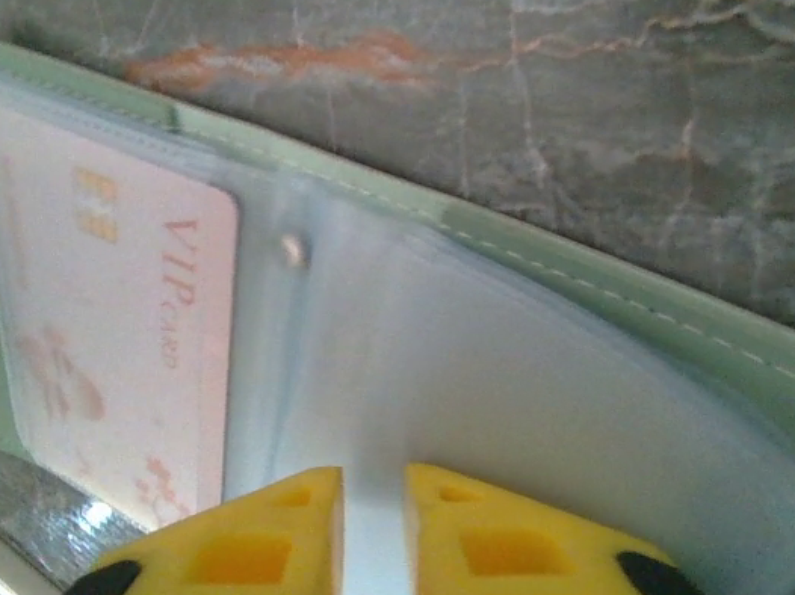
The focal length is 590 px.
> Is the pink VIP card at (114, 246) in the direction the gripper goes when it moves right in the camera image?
no
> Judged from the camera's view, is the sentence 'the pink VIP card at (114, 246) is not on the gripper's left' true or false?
false
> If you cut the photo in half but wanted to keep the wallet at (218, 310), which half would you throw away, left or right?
right
